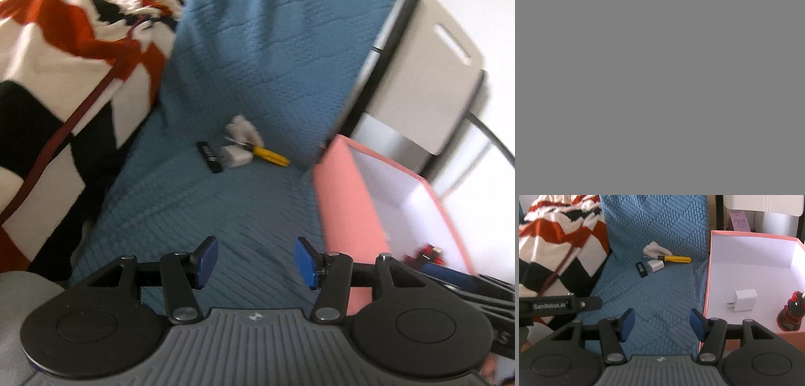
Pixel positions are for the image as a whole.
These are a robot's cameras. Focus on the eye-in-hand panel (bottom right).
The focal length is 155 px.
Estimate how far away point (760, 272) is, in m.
0.428
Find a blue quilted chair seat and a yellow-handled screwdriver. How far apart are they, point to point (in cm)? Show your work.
Blue quilted chair seat: at (659, 291), depth ≈ 44.3 cm
Yellow-handled screwdriver: at (675, 259), depth ≈ 51.8 cm
Gap across the image ≈ 11.4 cm
Depth gap = 51.8 − 44.3 = 7.5 cm
Total distance = √(gap across the image² + depth gap²) = √(11.4² + 7.5²) = 13.6 cm
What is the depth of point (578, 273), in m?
0.434
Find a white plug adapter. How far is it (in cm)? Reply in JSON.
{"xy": [744, 300], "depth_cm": 31.4}
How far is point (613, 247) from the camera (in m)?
0.555
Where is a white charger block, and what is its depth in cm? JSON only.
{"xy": [656, 265], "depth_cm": 51.3}
